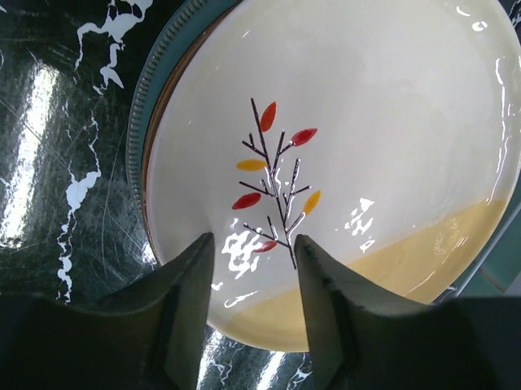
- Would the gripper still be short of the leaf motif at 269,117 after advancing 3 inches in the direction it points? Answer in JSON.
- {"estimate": false}
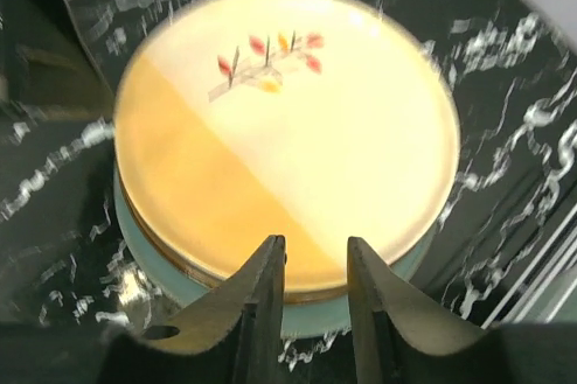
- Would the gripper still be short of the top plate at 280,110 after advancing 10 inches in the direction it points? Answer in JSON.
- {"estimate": false}
